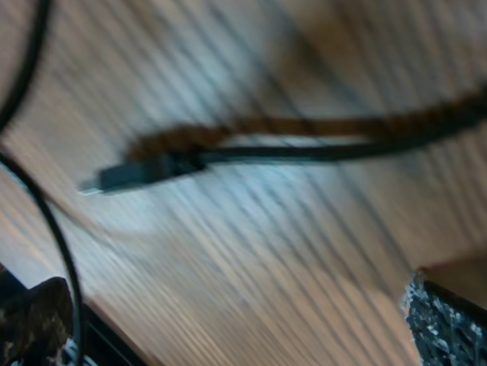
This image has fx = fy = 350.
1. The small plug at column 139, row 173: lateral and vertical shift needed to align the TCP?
2.9 cm to the left, 2.9 cm up
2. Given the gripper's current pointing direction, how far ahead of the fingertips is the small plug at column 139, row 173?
1.8 cm
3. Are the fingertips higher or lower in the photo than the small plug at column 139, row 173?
lower
